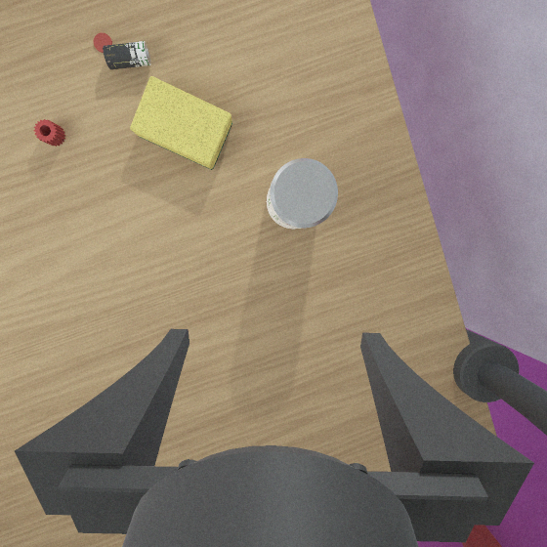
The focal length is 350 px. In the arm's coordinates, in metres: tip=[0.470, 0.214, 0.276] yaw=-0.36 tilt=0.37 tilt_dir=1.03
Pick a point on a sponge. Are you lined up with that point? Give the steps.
Sponge: at (182, 123)
Spot straight below the gripper: (258, 261)
Gap right in the picture ≈ -0.096 m
Gap up in the picture ≈ 0.173 m
Picture right, in the arm's axes = (cos(yaw), sin(yaw)) = (cos(-0.36), sin(-0.36)) = (0.936, -0.352)
Picture up, in the arm's axes = (-sin(yaw), cos(yaw)) = (0.352, 0.936)
Move = gap right × picture right + gap up × picture up = -0.096 × (0.936, -0.352) + 0.173 × (0.352, 0.936) = (-0.029, 0.196) m
New position = tip + move = (0.470, 0.214) + (-0.029, 0.196) = (0.441, 0.410) m
Distance to move = √((-0.029)² + 0.196²) = 0.198 m
Lined up (within 0.02 m)? 0.198 ≥ 0.02, so no
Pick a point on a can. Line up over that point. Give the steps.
Can: at (302, 194)
Spot straight below the gripper: (258, 261)
Gap right in the picture ≈ 0.044 m
Gap up in the picture ≈ 0.082 m
Picture right, in the arm's axes = (cos(yaw), sin(yaw)) = (cos(-0.36), sin(-0.36)) = (0.936, -0.352)
Picture up, in the arm's axes = (-sin(yaw), cos(yaw)) = (0.352, 0.936)
Move = gap right × picture right + gap up × picture up = 0.044 × (0.936, -0.352) + 0.082 × (0.352, 0.936) = (0.070, 0.061) m
New position = tip + move = (0.470, 0.214) + (0.070, 0.061) = (0.540, 0.275) m
Distance to move = √(0.070² + 0.061²) = 0.093 m
Lined up before the move (within 0.02 m)? 0.093 ≥ 0.02, so no
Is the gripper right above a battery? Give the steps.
Battery: at (126, 55)
Spot straight below the gripper: (258, 261)
Gap right in the picture ≈ -0.164 m
Gap up in the picture ≈ 0.254 m
Picture right, in the arm's axes = (cos(yaw), sin(yaw)) = (cos(-0.36), sin(-0.36)) = (0.936, -0.352)
Picture up, in the arm's axes = (-sin(yaw), cos(yaw)) = (0.352, 0.936)
Move = gap right × picture right + gap up × picture up = -0.164 × (0.936, -0.352) + 0.254 × (0.352, 0.936) = (-0.064, 0.295) m
New position = tip + move = (0.470, 0.214) + (-0.064, 0.295) = (0.406, 0.509) m
Distance to move = √((-0.064)² + 0.295²) = 0.302 m
Lined up (within 0.02 m)? 0.302 ≥ 0.02, so no
